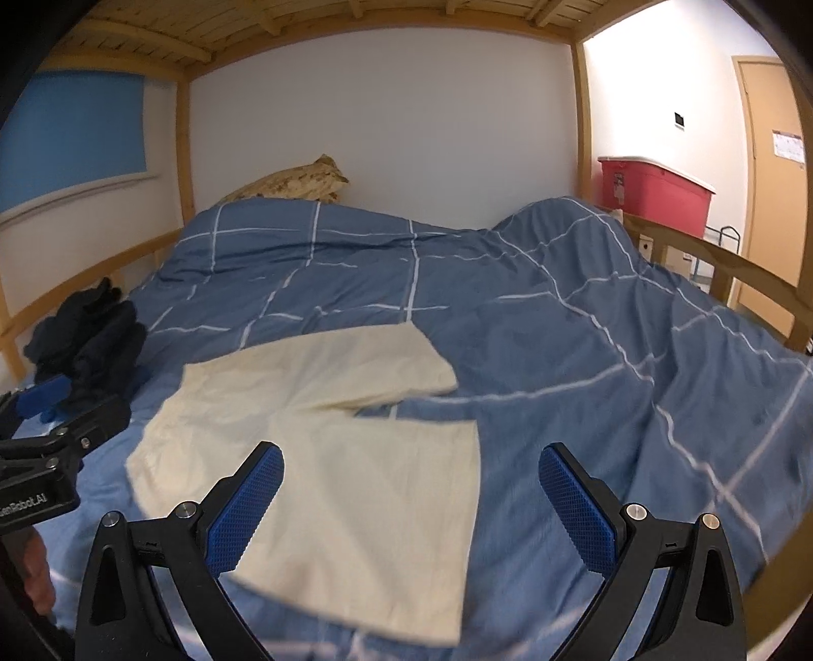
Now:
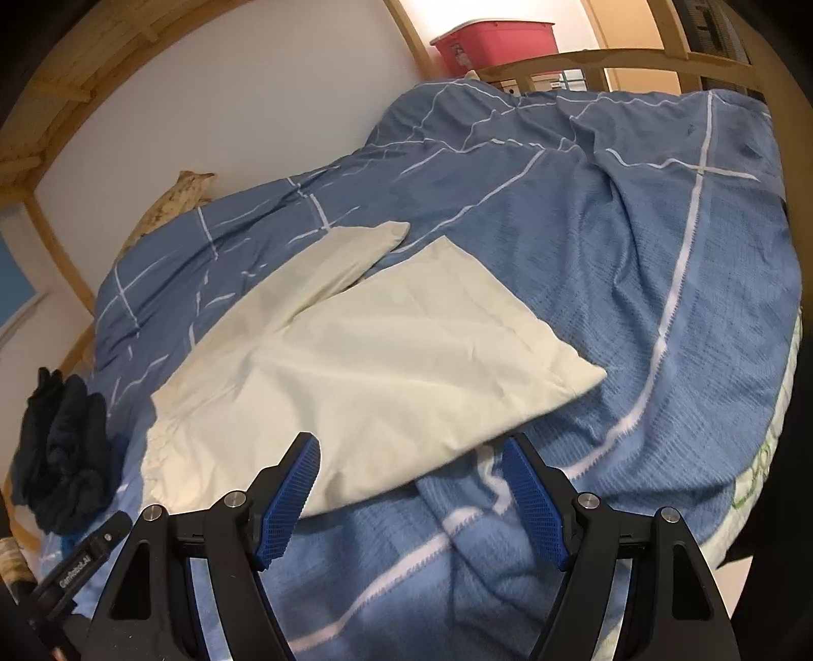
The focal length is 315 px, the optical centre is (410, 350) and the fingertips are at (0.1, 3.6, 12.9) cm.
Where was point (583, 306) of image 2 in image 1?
[500, 586]
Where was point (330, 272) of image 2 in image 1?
[367, 385]
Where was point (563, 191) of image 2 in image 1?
[592, 451]
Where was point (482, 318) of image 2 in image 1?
[434, 539]
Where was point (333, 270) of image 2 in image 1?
[370, 385]
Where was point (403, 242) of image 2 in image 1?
[446, 394]
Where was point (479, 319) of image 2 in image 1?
[431, 539]
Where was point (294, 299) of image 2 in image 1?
[329, 385]
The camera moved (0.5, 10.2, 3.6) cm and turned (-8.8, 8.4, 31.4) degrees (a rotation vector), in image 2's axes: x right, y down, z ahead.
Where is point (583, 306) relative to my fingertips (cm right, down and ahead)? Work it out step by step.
Match in image 1: (500, 586)
Lens distortion: too large to triangulate
Estimated depth ~ 14.5 cm
Right of the camera ~ 9.0 cm
Down from the camera ~ -2.3 cm
From the fingertips = (right, down, depth) - fingertips = (9.0, -2.3, 14.5) - (0.1, 3.6, 12.9) = (8.9, -5.9, 1.6) cm
Would the fingertips close on that exact spot? no
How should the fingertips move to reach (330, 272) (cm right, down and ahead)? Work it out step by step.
Match in image 1: (367, 385)
Lens distortion: small
Without the rotation = (367, 385) rotated by (8.8, -8.4, -31.4) degrees = (334, 369)
Shift in y = 369 - 272 = 97 px
Pixels from centre = 369 - 350 = 19 px
Depth = (focal length * move down - pixels from centre * move ahead) / shift = (315 * 10.2 - 19 * 3.6) / 97 = (3213 - 68.4) / 97 = 3144.6 / 97 = 32.4 cm
Right of the camera ~ -8.7 cm
Down from the camera ~ -8.4 cm
From the fingertips = (right, down, depth) - fingertips = (-8.7, -8.4, 32.4) - (0.1, 3.6, 12.9) = (-8.8, -12.0, 19.5) cm
Would the fingertips close on that exact spot? no
